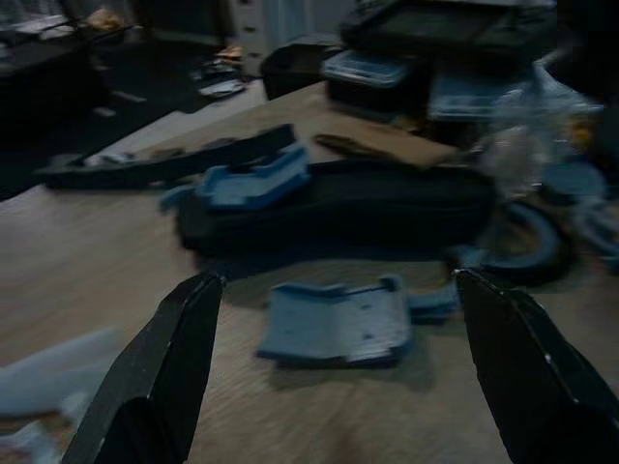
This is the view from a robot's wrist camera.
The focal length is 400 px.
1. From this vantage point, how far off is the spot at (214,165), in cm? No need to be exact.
About 34 cm.
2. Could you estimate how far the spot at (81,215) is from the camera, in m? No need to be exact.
It's 0.35 m away.
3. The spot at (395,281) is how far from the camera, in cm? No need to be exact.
It's 24 cm away.
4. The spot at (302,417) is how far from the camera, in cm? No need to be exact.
Approximately 20 cm.
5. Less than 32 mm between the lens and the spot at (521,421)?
No.
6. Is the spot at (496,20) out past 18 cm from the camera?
Yes.
